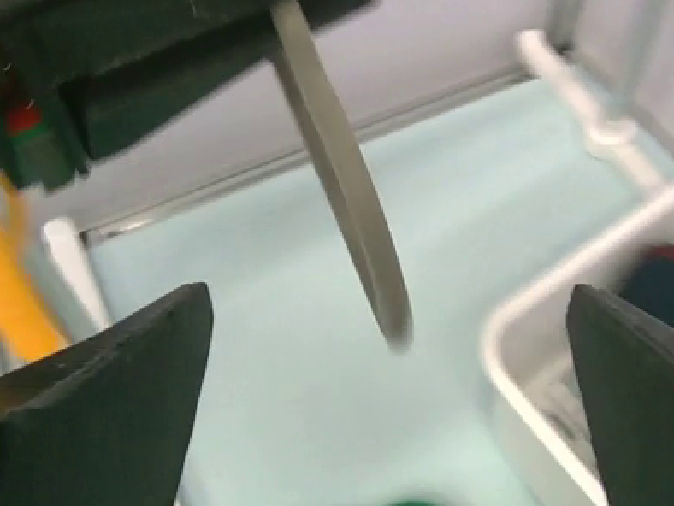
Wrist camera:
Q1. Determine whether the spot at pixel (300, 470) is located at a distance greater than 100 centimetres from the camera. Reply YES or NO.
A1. NO.

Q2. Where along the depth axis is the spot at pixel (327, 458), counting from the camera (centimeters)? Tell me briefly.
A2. Roughly 57.2 centimetres from the viewpoint.

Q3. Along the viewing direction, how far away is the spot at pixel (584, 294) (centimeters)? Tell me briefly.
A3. Estimated at 13.9 centimetres.

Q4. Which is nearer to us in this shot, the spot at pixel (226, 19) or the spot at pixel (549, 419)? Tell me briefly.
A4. The spot at pixel (226, 19) is in front.

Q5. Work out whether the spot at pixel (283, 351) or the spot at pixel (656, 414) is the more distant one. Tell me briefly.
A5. The spot at pixel (283, 351) is the farther one.

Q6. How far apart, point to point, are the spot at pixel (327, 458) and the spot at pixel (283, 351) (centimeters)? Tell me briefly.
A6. I'd say 11.0 centimetres.

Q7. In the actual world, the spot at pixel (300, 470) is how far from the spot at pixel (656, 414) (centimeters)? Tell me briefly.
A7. Best guess: 50.2 centimetres.

